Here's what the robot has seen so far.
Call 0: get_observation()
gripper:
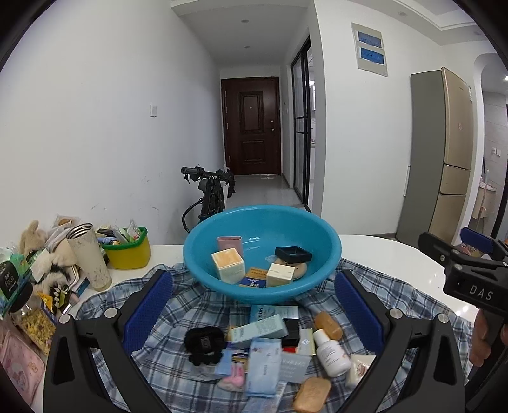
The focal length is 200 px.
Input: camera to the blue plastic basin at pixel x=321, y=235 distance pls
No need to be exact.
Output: 46 cm.
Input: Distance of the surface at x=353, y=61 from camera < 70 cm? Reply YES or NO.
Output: NO.
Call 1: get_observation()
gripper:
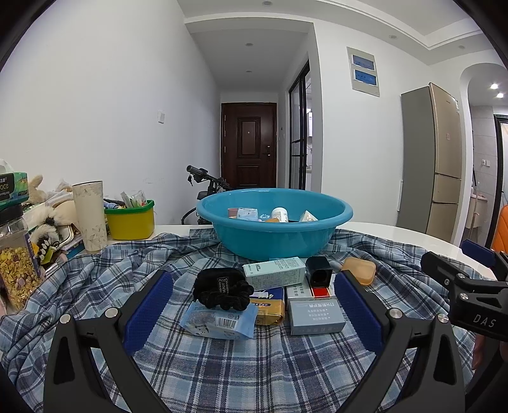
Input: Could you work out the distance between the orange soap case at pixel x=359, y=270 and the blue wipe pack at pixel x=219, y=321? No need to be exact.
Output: 24 cm.
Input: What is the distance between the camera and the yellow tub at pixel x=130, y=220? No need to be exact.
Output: 42 cm.
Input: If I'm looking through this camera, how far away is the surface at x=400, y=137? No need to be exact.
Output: 143 cm.
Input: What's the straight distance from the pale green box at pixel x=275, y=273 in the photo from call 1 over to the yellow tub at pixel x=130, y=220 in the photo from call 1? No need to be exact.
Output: 39 cm.
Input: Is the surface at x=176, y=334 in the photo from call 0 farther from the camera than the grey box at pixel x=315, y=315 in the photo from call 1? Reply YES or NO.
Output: YES.
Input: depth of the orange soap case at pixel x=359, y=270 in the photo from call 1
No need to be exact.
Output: 28 cm.
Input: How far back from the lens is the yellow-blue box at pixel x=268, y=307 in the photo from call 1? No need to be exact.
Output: 21 cm.
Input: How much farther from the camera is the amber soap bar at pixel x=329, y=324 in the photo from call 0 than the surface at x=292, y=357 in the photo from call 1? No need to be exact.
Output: 11 cm.
